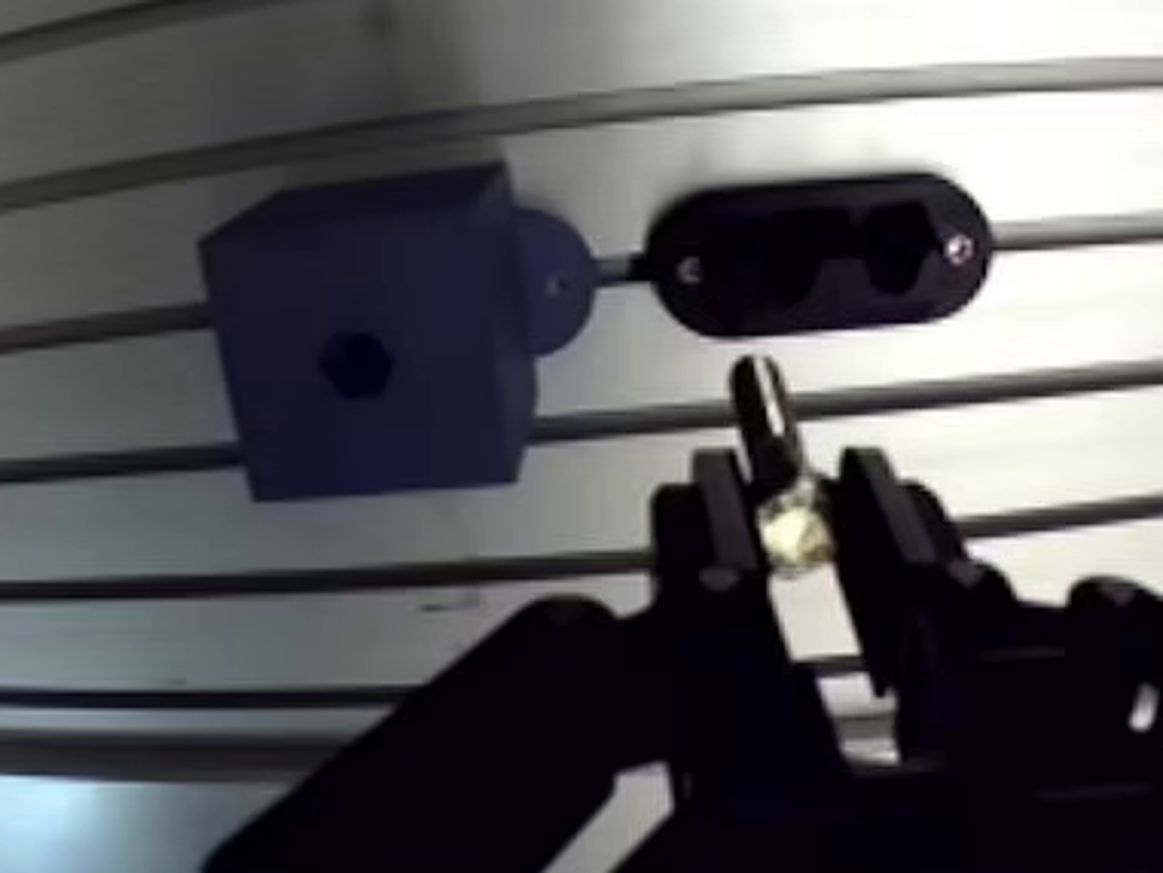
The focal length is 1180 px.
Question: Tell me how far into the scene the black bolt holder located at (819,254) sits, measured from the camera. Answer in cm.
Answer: 33 cm

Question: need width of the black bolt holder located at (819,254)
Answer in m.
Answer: 0.04 m

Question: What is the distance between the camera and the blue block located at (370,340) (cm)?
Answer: 30 cm

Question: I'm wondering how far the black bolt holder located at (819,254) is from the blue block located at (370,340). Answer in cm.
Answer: 13 cm

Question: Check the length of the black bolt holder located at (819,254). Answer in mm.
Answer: 107 mm

